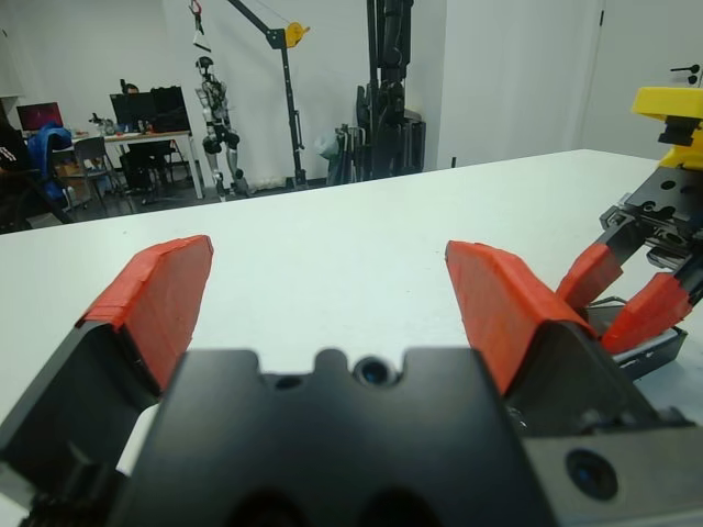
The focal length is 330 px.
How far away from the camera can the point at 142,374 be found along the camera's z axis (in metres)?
0.082

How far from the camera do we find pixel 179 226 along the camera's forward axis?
0.476 meters

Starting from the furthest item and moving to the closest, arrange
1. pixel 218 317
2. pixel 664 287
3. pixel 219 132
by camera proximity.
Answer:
pixel 219 132
pixel 218 317
pixel 664 287

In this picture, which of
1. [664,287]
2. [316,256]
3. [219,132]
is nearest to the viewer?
[664,287]

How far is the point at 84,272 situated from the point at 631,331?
0.492 meters

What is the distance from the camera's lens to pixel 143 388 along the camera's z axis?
0.084 metres

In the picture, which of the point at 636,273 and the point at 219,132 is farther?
the point at 219,132

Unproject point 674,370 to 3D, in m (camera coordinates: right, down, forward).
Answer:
(0.233, 0.064, 0.216)

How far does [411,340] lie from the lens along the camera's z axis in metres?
0.250

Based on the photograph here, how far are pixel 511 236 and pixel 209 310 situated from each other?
37.3 cm

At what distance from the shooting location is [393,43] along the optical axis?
4.756ft

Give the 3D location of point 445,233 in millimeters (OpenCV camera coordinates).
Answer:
(153, -57, 441)

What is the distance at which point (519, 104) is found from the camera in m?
2.080

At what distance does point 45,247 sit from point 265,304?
371 mm

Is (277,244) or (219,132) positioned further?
(219,132)

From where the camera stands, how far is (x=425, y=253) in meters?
0.385

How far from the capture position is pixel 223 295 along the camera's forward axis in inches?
11.99

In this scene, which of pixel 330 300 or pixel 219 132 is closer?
pixel 330 300

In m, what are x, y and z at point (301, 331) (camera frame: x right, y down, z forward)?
(-0.023, 0.043, 0.261)

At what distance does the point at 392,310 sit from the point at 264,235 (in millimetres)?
222

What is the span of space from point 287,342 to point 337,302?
67mm

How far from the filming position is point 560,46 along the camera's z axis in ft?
6.318

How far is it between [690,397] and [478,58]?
91.28 inches
